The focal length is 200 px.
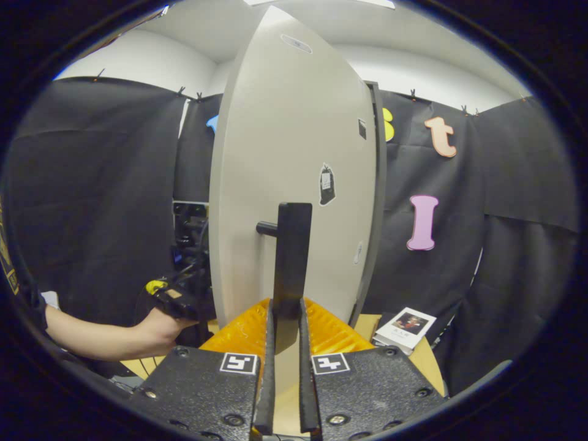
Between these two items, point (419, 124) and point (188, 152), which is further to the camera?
point (188, 152)

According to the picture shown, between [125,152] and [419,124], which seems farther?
[419,124]

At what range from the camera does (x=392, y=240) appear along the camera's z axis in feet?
2.848

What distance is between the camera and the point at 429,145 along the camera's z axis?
77.5 centimetres

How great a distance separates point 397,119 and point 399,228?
61.9cm

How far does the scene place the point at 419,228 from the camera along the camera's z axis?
32.82 inches

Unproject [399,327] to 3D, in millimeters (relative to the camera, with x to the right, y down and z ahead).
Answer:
(412, 441, 581)

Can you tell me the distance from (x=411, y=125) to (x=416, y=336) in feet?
3.468

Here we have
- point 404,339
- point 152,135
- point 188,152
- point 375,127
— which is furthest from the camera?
point 188,152

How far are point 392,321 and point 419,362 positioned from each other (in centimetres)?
24.8

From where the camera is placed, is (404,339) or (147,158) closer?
(404,339)

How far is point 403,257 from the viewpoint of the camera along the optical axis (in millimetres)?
864

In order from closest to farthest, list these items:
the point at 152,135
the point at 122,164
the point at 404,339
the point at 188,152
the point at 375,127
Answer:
the point at 375,127, the point at 404,339, the point at 122,164, the point at 152,135, the point at 188,152

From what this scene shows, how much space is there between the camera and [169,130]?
851 mm

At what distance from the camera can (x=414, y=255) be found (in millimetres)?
852

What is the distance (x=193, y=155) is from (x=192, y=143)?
0.087m

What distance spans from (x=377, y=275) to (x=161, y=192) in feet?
3.804

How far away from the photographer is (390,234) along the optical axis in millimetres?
868

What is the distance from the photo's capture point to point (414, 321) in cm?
60.7

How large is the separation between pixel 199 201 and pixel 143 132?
0.555m

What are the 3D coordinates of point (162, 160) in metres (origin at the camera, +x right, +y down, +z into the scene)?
(-0.657, -0.369, 0.833)

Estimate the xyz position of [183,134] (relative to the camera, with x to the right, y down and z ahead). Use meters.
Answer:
(-0.625, -0.593, 0.954)

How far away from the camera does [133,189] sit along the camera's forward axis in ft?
2.317
